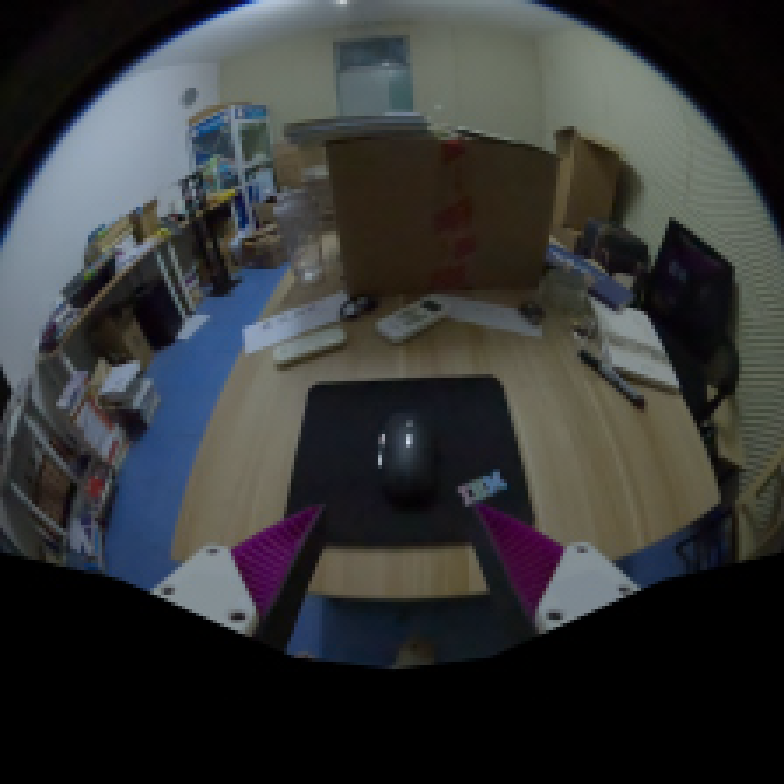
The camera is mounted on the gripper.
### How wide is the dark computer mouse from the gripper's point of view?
5.5 centimetres.

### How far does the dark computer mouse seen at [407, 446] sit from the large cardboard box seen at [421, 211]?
38.3 centimetres.

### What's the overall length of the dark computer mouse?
9.4 centimetres.

